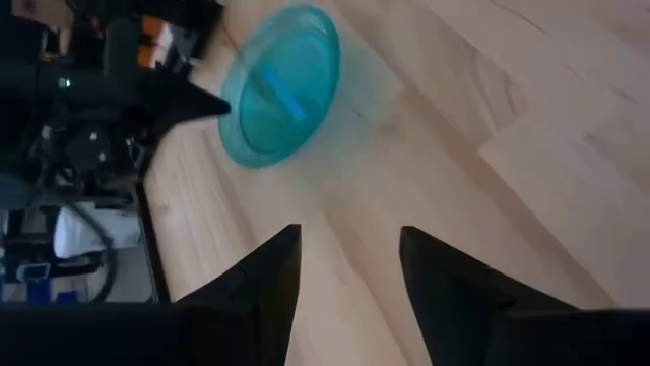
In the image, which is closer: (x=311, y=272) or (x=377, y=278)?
(x=377, y=278)

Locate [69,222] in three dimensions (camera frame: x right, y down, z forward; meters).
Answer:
(-2.071, 0.290, 2.612)

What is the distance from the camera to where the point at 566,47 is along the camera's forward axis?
193 mm

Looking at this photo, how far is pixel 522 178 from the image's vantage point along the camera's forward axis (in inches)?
8.01

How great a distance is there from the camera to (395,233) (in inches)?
10.33

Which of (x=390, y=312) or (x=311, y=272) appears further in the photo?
(x=311, y=272)

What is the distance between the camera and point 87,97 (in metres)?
0.277

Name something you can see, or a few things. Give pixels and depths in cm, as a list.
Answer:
- cyan plate (279, 85): 34.7 cm

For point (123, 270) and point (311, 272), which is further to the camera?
point (123, 270)

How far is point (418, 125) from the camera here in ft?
0.837

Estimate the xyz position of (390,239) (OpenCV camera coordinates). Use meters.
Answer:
(0.051, 0.043, 0.265)

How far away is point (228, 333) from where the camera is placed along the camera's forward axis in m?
0.044

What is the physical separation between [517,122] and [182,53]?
500mm

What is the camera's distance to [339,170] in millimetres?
308

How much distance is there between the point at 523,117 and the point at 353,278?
0.587 feet

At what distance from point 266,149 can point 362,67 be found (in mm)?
123

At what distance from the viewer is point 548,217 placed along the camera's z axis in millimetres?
192
